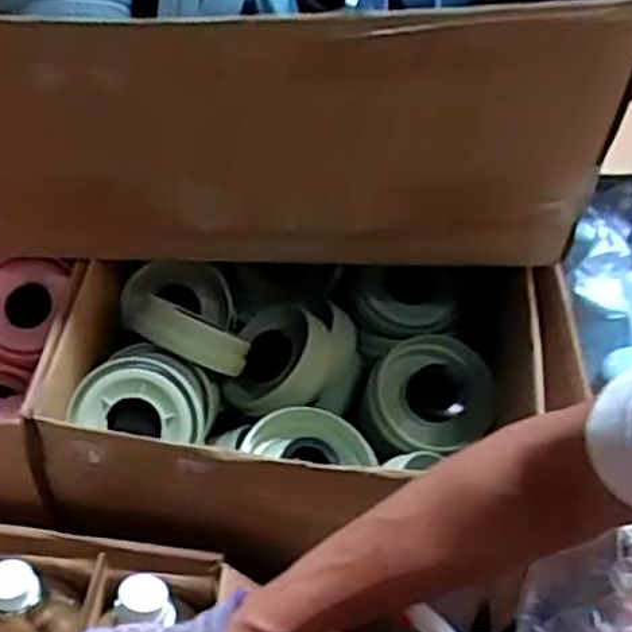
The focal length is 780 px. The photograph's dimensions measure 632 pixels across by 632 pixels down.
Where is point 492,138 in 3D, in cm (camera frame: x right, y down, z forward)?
(14.2, -14.2, 73.3)

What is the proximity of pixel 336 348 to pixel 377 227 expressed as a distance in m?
0.144

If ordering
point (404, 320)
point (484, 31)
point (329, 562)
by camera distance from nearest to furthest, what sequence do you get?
point (329, 562) → point (484, 31) → point (404, 320)

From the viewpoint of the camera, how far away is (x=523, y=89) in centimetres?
70.0

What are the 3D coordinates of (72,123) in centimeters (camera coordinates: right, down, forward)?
(-23.7, -18.3, 77.0)

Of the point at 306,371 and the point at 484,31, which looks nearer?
the point at 484,31

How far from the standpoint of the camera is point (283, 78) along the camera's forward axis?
2.353 feet

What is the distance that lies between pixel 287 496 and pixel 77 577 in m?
0.237

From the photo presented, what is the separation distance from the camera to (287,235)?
0.827 m

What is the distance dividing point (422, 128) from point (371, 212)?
9.9 cm

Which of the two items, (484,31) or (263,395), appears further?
(263,395)

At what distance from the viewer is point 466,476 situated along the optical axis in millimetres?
415

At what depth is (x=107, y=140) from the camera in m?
0.783

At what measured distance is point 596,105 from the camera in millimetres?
724

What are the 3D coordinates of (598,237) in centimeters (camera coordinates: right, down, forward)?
(30.9, -7.7, 97.4)

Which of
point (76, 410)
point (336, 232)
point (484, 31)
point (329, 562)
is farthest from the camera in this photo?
point (336, 232)

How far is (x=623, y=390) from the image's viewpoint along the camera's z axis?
358 mm

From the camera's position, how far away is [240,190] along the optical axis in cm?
82.5

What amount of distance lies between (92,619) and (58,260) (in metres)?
0.414

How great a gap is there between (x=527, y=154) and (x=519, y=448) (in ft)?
1.323

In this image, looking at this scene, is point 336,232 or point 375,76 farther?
point 336,232

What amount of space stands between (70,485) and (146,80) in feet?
1.221

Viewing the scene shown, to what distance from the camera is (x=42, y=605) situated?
2.196 feet
